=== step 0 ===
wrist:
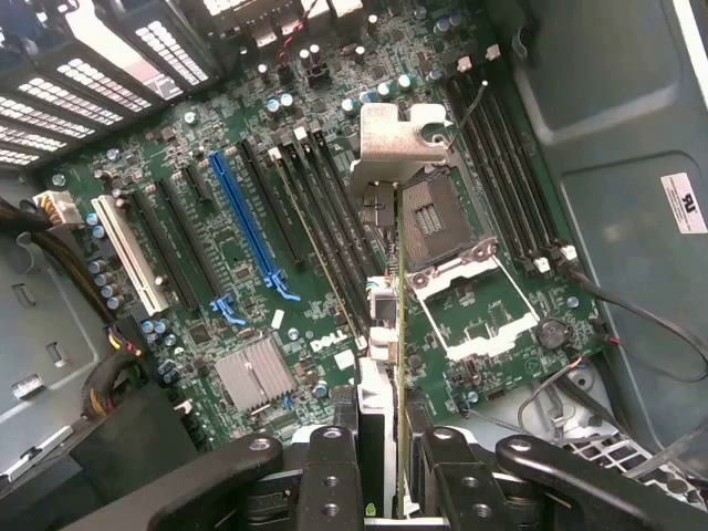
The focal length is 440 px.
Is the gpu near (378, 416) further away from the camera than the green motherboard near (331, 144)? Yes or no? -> no
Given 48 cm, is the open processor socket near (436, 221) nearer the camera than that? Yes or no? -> yes
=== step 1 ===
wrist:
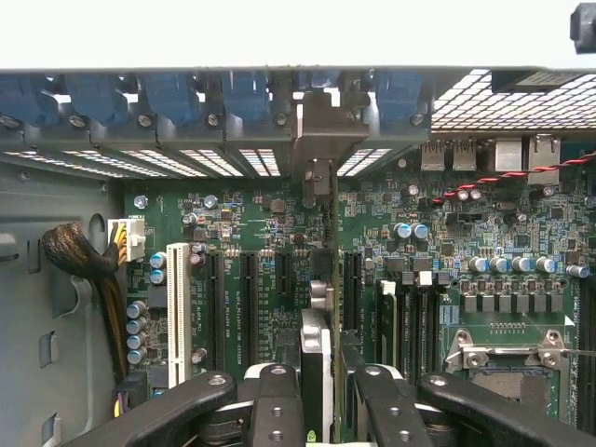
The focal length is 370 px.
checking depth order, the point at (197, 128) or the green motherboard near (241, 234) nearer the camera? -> point at (197, 128)
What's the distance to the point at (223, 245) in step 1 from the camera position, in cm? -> 22.0
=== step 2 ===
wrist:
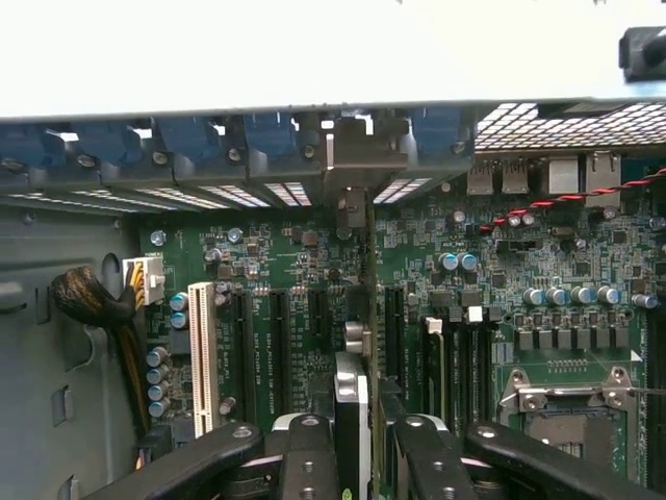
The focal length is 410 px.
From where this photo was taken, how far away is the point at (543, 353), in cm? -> 22.3
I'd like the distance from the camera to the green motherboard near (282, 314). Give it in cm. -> 21.9
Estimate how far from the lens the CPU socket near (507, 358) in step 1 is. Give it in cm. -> 22.0
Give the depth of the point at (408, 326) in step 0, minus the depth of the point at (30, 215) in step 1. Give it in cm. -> 16.4
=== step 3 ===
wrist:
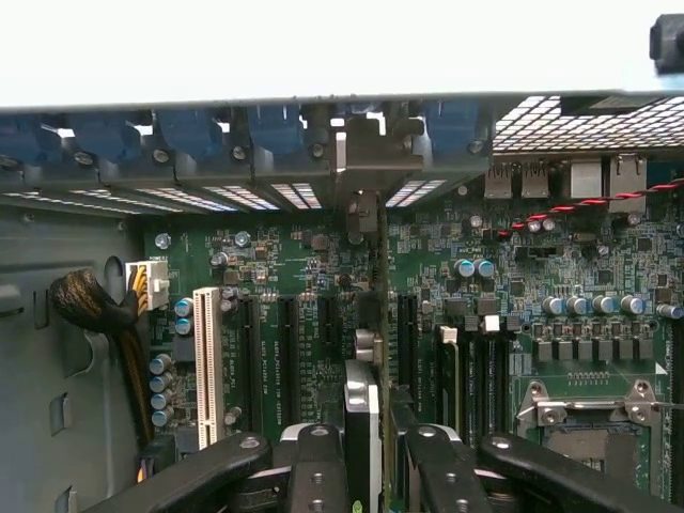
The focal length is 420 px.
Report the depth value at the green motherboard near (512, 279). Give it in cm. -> 21.8
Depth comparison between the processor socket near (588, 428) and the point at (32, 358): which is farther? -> processor socket near (588, 428)
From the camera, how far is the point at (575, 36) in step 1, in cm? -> 7.0
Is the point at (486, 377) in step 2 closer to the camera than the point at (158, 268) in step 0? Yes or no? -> yes
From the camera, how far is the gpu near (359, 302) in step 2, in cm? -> 21.6
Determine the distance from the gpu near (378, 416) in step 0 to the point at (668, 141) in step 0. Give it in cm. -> 18.3
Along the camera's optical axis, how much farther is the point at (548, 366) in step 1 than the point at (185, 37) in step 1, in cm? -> 14.9
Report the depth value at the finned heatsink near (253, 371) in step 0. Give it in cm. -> 30.7
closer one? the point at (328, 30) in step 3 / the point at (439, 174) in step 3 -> point at (328, 30) in step 3
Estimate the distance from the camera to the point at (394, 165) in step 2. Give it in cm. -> 11.4
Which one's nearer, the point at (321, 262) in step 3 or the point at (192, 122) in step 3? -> point at (192, 122) in step 3
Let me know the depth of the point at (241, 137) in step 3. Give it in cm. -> 10.8
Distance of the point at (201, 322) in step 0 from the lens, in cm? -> 31.1
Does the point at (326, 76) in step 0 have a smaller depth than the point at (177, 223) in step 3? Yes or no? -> no
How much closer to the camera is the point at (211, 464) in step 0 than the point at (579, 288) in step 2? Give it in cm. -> 12.7
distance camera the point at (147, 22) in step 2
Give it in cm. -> 6.9
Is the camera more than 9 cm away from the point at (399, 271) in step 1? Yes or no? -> yes
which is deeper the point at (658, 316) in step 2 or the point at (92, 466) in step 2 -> point at (658, 316) in step 2
